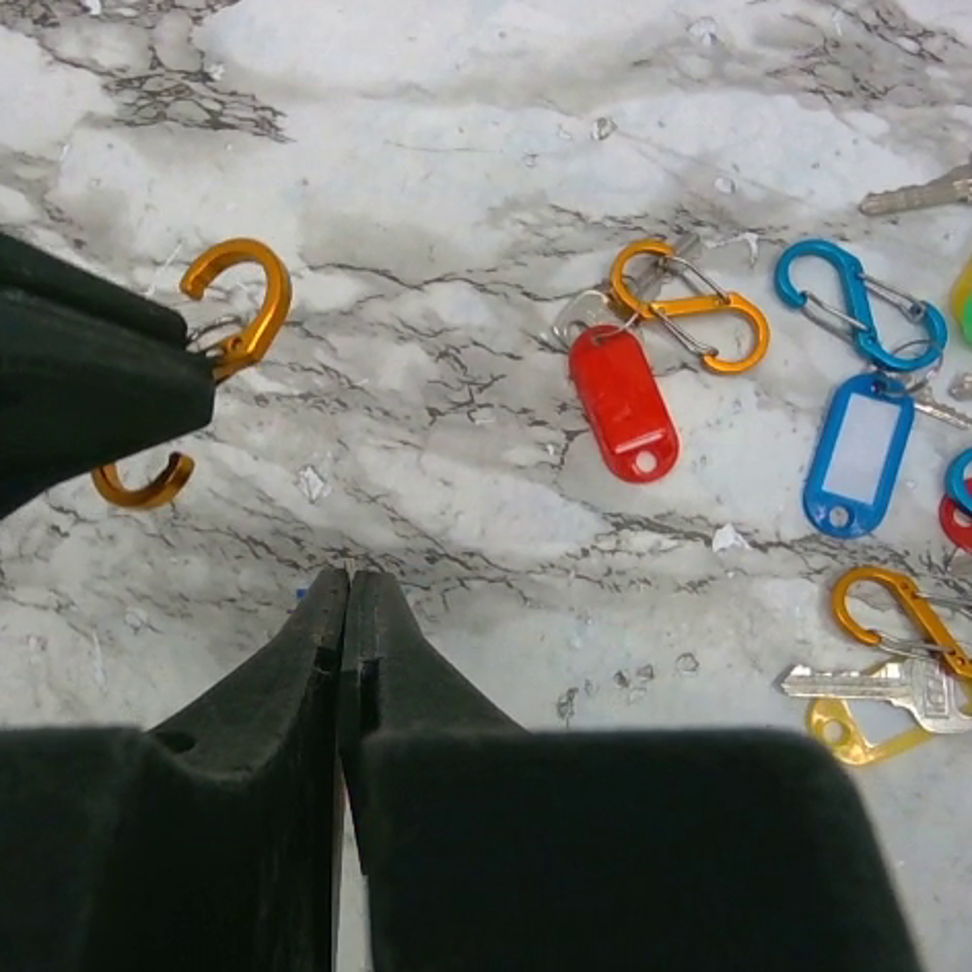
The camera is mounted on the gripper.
To grasp the blue tag at pixel (870,414), the gripper must open about 0.02 meters.
From the blue tag at pixel (870,414) to the red tag at pixel (627,414) it is 0.07 meters.
From one end to the other, the red tag at pixel (627,414) is roughly 0.05 meters.
The width across the red tag at pixel (627,414) works out to 0.02 meters.
